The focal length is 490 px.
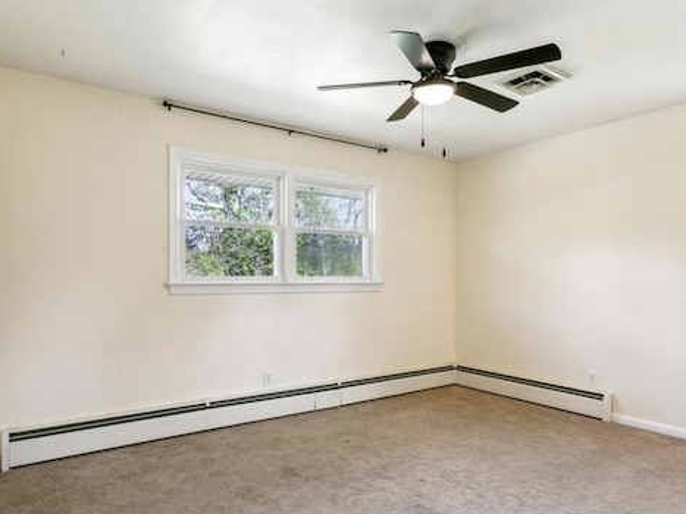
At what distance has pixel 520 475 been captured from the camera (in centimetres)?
312

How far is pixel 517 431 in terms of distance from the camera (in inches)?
158

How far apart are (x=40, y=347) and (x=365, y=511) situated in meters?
2.49

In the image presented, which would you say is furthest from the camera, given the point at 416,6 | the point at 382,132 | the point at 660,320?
the point at 382,132

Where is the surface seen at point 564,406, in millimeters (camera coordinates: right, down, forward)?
(2113, 1423, 4627)

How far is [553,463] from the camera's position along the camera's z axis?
10.9ft

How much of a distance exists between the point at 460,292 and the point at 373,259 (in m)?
1.32

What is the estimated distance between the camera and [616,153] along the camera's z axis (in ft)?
14.5

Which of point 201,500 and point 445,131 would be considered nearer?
point 201,500

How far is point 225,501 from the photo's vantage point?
272 centimetres

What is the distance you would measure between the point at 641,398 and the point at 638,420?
190mm

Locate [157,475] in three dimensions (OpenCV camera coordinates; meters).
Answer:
(-1.19, 1.41, 3.08)

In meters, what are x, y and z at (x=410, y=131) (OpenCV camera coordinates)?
(0.65, -1.21, 4.78)

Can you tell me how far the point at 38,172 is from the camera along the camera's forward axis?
135 inches

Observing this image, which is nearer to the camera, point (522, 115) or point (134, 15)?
point (134, 15)

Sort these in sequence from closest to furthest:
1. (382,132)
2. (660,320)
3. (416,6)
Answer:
(416,6), (660,320), (382,132)

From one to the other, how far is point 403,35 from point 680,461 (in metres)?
3.36

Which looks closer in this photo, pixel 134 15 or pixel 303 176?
pixel 134 15

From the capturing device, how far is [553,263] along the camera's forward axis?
4935mm

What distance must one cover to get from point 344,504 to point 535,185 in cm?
378

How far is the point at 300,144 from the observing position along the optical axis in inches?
187

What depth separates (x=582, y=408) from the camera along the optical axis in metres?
4.47

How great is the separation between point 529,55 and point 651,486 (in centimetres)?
263
